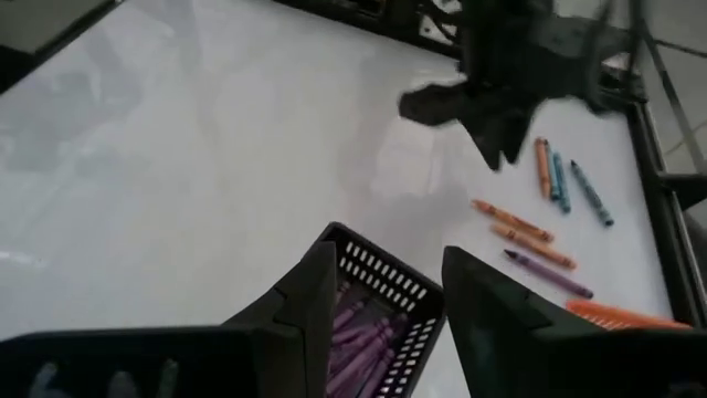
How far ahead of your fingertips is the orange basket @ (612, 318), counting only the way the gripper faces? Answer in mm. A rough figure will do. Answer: 143
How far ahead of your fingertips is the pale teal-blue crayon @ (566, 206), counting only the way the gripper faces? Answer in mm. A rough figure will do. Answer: 285
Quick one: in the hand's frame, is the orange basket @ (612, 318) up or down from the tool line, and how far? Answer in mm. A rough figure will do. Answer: 137 down
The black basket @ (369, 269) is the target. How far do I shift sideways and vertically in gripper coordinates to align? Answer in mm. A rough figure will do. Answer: 1 right / 104 down
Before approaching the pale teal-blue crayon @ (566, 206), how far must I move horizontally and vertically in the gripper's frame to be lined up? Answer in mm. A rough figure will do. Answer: 231 right / 94 down
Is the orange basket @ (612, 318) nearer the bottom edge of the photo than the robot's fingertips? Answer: yes
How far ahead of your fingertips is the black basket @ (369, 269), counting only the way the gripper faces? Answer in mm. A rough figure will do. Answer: 167
